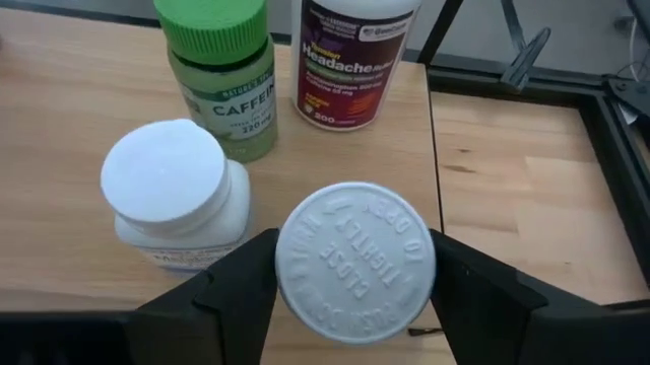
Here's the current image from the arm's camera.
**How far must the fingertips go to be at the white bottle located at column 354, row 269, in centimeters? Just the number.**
2.0

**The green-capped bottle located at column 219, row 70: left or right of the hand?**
left

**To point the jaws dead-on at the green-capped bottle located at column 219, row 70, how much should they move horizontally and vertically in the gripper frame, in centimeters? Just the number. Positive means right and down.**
-5.5, -5.2

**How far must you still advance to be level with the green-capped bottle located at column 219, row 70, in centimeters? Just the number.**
5.2

